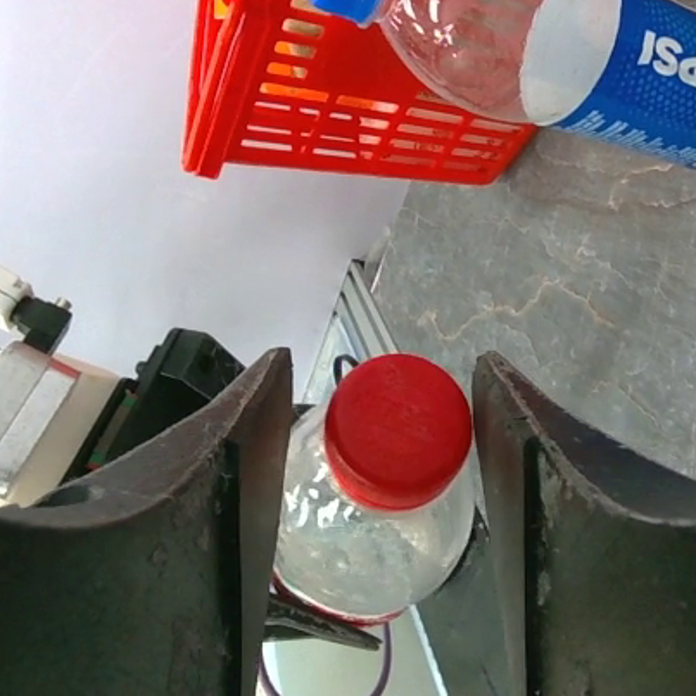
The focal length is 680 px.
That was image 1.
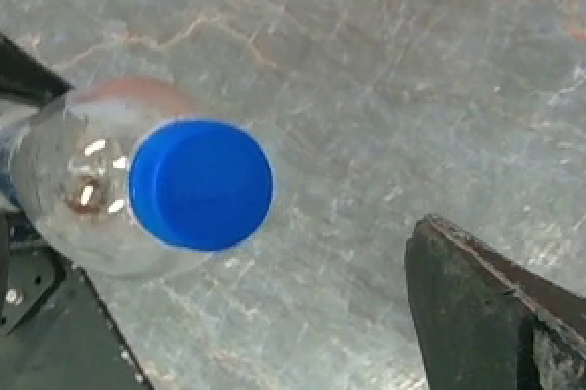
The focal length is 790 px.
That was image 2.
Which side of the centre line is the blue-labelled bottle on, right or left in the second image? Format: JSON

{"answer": "left"}

